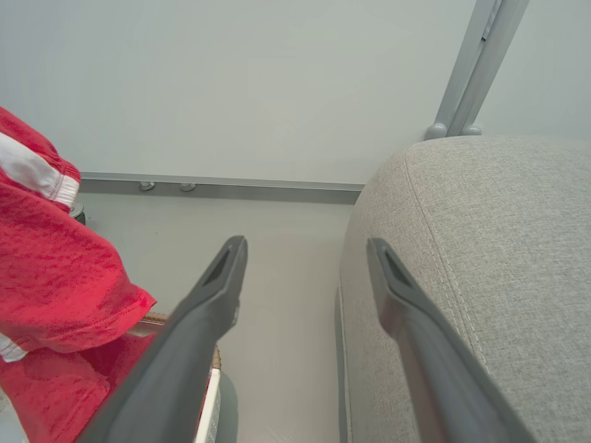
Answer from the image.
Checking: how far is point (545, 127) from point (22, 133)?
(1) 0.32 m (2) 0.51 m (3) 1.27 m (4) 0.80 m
4
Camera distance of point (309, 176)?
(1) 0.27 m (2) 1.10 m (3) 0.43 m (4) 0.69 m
4
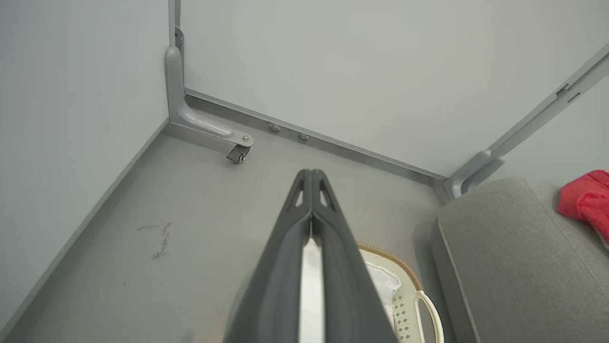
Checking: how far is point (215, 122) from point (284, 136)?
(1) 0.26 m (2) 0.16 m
1
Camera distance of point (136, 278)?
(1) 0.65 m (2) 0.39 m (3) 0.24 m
2
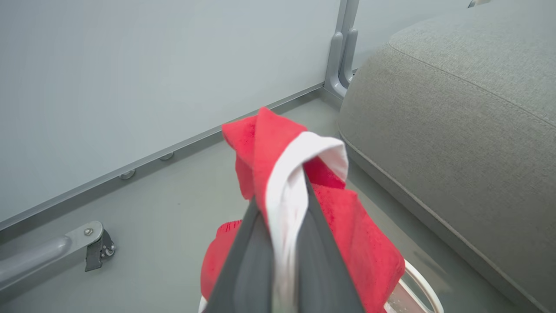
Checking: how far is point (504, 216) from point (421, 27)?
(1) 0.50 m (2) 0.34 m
2
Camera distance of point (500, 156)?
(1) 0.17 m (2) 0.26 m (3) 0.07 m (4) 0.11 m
2
